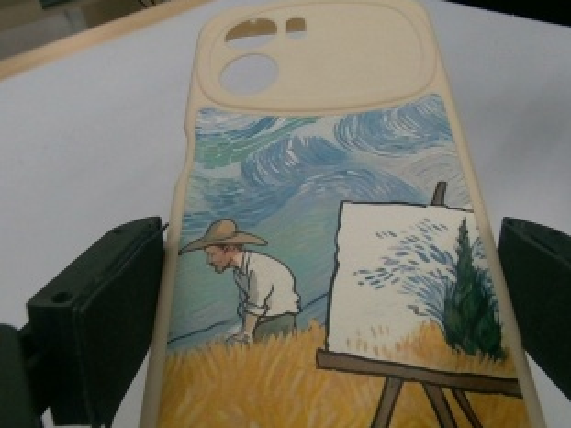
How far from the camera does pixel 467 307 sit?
0.251ft

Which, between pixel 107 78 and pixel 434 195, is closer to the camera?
pixel 434 195

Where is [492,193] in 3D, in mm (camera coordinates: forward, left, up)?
(217, -114, 11)

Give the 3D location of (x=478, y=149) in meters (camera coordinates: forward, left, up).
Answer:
(0.244, -0.119, 0.040)

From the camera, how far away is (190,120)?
10.3 cm

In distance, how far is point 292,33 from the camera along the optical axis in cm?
12.1

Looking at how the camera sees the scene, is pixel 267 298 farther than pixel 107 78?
No

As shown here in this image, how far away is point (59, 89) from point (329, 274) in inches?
12.51

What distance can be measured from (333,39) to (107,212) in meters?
0.16

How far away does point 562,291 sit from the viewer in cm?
7.1

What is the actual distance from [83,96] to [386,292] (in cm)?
30.5

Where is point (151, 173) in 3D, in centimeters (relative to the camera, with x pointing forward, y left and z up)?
(23.9, 8.0, 2.4)

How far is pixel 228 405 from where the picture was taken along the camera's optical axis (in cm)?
7.2

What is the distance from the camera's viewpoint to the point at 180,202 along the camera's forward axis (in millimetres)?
92

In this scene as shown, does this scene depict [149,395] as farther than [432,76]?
No

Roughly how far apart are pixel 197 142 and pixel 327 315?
0.05 m

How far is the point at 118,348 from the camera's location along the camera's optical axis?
0.07m

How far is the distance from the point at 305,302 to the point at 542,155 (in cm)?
22.4

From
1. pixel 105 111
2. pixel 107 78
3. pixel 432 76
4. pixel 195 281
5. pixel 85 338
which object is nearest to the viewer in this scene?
pixel 85 338

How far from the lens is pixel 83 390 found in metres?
0.06

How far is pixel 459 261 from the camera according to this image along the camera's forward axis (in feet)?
0.27

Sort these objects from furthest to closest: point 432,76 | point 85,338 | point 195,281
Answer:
1. point 432,76
2. point 195,281
3. point 85,338

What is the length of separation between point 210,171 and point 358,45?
0.191 feet
